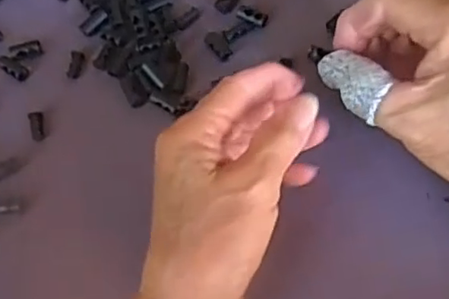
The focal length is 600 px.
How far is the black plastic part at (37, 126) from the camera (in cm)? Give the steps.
Edges: (35, 111), (38, 141)
True size ~ 1.8 cm
Size in the image = sqrt((38 - 35)**2 + (141 - 111)**2) = 30 px
Distance from the camera = focal length * true size / size in the image = 600 * 1.8 / 30 = 36.0 cm
